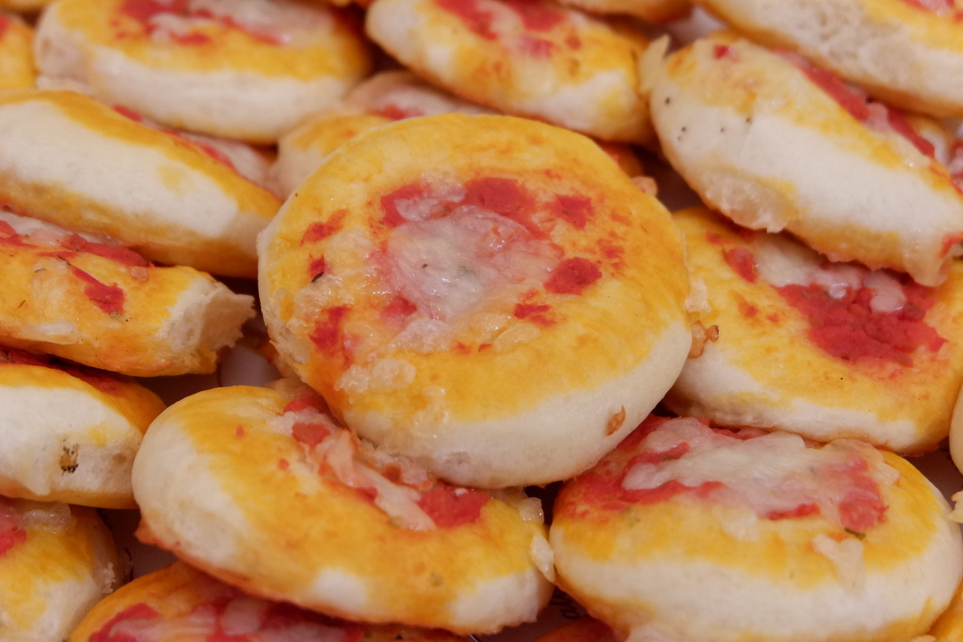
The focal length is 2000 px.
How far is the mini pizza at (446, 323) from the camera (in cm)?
35.7
